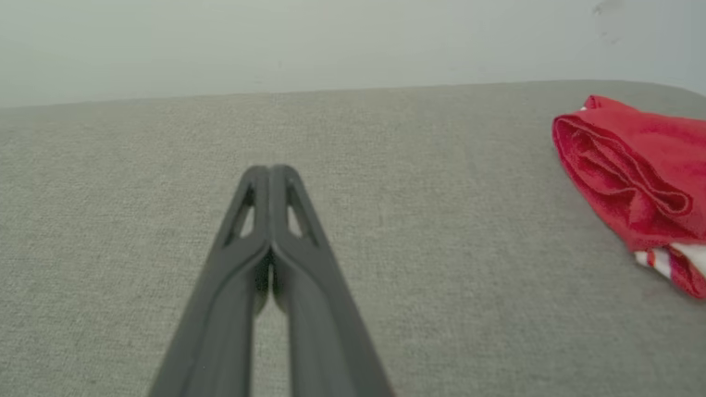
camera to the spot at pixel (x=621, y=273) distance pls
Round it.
0.27 metres or so.
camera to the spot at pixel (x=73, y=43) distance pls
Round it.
0.62 metres or so.
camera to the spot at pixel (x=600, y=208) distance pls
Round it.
0.30 metres or so.
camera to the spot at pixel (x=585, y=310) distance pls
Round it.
0.25 metres or so.
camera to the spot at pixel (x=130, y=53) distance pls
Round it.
0.63 metres or so.
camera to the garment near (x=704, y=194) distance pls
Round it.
0.26 metres or so.
